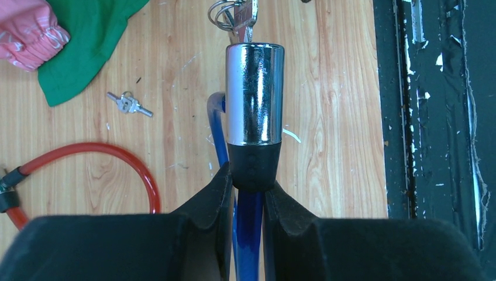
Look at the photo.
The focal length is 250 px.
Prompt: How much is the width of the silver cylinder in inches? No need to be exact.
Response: Somewhere near 1 in.

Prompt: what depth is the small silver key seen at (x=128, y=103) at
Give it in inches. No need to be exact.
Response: Around 13 in.

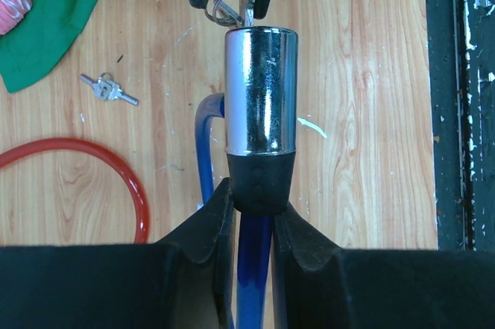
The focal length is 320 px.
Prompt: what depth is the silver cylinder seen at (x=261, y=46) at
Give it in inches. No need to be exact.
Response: Around 4 in.

